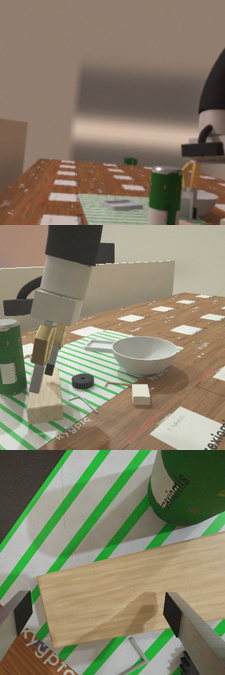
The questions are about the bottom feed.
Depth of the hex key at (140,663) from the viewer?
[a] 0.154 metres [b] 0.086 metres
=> a
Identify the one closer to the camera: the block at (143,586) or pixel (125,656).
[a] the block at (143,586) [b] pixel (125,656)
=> a
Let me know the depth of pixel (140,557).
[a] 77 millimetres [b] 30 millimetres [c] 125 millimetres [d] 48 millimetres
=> c
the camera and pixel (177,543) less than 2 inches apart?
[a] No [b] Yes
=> a
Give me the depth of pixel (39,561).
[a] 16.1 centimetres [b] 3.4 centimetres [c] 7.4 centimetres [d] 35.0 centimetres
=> a
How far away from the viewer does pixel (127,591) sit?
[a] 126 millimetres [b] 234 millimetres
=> a
